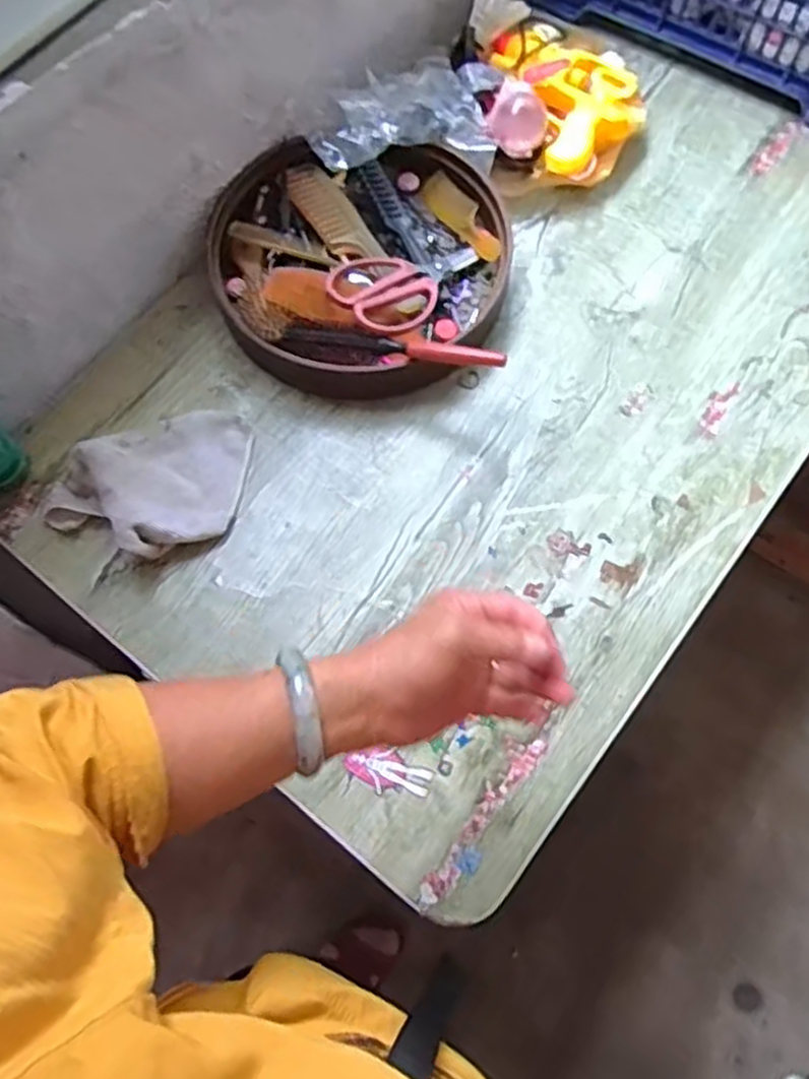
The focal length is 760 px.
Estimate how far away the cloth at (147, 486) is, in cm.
68.8
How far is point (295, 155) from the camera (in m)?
0.732
